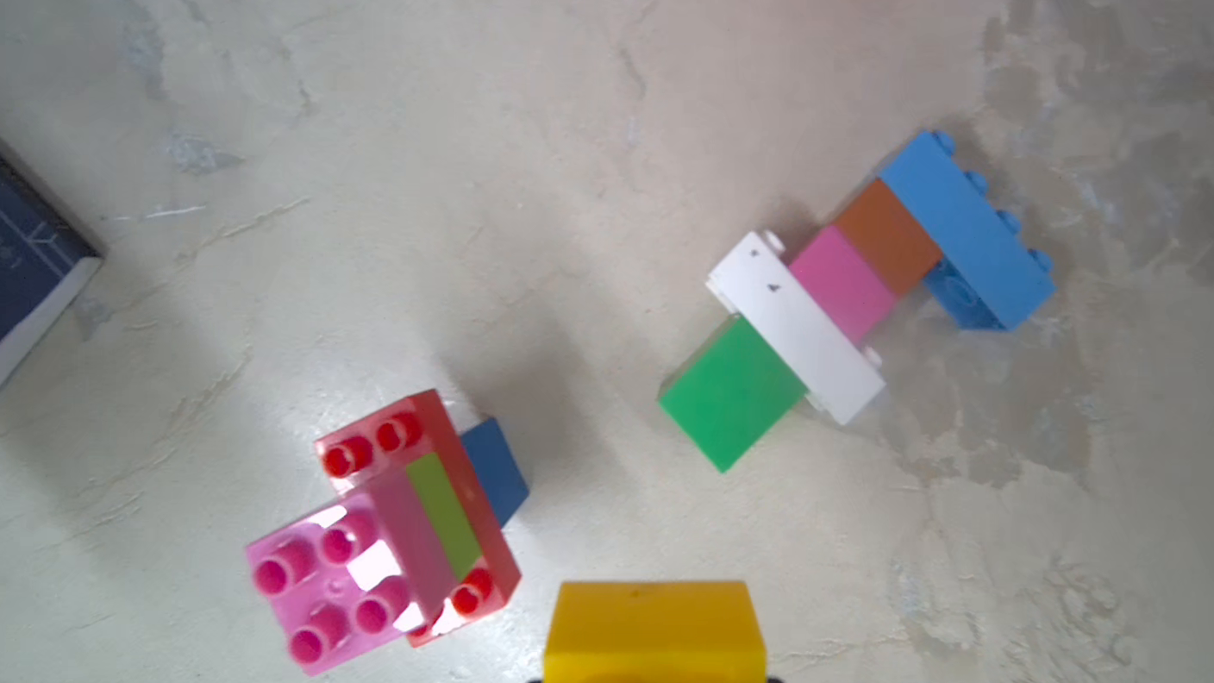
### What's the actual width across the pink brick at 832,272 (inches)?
0.8

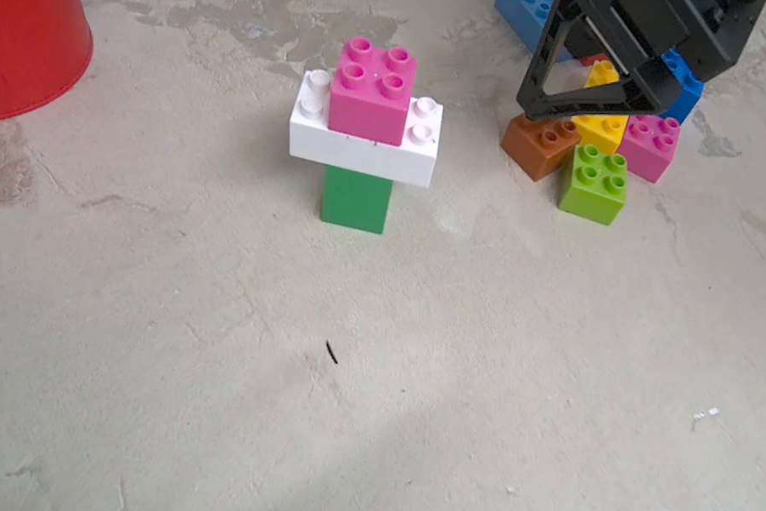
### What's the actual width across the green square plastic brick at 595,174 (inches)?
1.3

